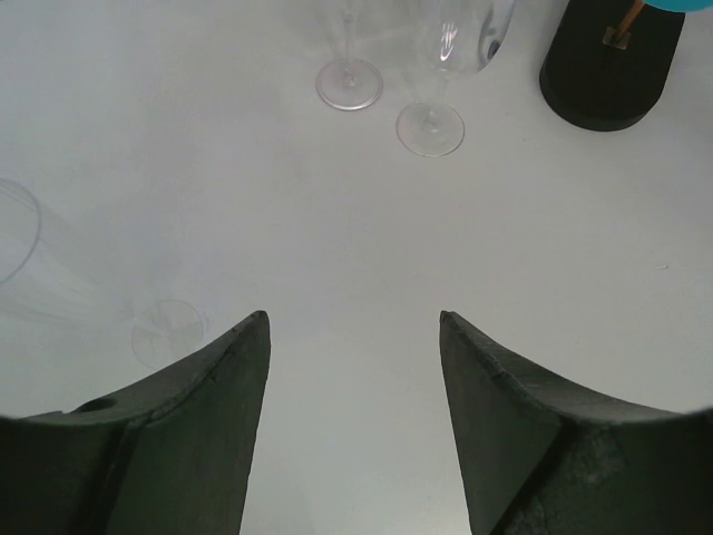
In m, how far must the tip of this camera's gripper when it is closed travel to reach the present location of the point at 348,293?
0.231

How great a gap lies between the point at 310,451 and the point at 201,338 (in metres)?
0.130

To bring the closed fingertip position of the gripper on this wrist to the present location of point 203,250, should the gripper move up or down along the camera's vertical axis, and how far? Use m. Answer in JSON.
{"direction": "up", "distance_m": 0.035}

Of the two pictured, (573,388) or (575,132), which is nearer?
(573,388)

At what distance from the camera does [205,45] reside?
47.2cm

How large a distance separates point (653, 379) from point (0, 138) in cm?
64.8

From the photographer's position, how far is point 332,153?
42.8 centimetres

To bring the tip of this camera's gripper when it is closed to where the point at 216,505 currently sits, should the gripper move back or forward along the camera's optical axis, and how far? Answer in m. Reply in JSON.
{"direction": "back", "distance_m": 0.055}

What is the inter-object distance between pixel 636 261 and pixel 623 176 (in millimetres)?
89

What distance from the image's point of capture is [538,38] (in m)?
0.481

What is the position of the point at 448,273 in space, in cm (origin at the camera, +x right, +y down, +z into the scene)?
(7.9, 0.5, 38.8)

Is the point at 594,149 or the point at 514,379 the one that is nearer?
the point at 514,379

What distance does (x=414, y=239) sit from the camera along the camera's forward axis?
399 millimetres

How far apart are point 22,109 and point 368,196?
0.367 m

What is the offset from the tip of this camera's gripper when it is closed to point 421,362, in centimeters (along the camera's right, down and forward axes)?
(5.4, 6.0, 21.2)

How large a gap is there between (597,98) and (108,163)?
1.615 feet

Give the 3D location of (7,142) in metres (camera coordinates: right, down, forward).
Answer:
(-0.351, -0.126, 0.427)

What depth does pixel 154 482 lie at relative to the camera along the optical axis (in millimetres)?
66

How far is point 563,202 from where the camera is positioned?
1.357 feet

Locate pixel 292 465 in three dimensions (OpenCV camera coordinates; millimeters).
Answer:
(-52, 152, 334)

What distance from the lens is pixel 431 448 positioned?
0.340 meters

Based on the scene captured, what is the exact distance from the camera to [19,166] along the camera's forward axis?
1.373 feet

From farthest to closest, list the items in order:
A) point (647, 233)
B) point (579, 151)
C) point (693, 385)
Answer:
point (579, 151)
point (647, 233)
point (693, 385)

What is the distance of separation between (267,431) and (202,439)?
27.7cm

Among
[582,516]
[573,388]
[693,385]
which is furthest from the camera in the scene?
[693,385]

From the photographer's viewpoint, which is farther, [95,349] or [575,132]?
[575,132]

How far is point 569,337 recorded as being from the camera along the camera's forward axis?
37.0 centimetres
